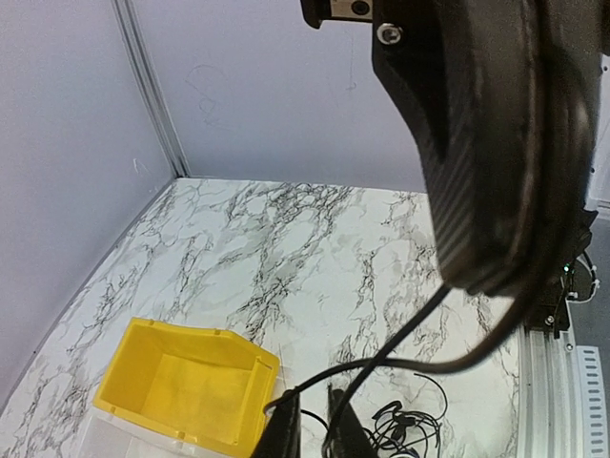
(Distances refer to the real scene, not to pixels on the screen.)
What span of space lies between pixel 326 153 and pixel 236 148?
0.670 ft

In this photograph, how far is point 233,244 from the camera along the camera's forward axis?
0.523 meters

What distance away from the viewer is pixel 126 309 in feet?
1.475

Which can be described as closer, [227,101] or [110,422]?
[110,422]

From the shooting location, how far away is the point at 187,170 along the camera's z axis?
0.769 m

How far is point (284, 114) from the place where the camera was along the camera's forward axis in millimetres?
591

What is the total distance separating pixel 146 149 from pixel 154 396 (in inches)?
21.35

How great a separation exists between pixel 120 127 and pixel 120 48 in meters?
0.174

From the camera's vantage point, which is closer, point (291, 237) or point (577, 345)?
point (577, 345)

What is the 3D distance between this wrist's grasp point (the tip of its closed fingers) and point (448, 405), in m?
0.277

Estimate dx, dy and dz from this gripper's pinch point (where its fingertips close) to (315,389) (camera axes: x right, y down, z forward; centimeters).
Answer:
(0.3, 11.9, 23.9)

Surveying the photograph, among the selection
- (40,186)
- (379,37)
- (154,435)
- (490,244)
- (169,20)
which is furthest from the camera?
(169,20)

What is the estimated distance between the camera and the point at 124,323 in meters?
0.429

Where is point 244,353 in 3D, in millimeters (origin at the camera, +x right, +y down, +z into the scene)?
(-71, 126, 324)

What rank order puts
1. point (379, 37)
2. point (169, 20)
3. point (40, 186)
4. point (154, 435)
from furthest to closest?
point (169, 20) > point (40, 186) > point (154, 435) > point (379, 37)

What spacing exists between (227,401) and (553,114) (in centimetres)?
38.5

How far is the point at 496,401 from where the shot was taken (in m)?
0.280

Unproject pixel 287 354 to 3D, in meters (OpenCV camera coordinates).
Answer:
(-0.028, 0.143, 0.369)

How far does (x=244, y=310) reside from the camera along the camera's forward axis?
424mm

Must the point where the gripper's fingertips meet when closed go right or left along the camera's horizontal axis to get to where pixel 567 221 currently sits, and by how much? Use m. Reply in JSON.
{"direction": "right", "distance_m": 0.024}

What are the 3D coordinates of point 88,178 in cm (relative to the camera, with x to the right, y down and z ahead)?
(-43.3, -11.0, 51.7)

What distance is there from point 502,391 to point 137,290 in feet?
1.778

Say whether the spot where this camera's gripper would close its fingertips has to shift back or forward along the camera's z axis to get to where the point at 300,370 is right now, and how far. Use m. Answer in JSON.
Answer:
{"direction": "forward", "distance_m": 0.258}

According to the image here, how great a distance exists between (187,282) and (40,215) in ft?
0.994

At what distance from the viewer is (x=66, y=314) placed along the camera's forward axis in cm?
45.4

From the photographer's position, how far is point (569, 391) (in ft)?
0.859

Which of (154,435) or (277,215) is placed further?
(277,215)
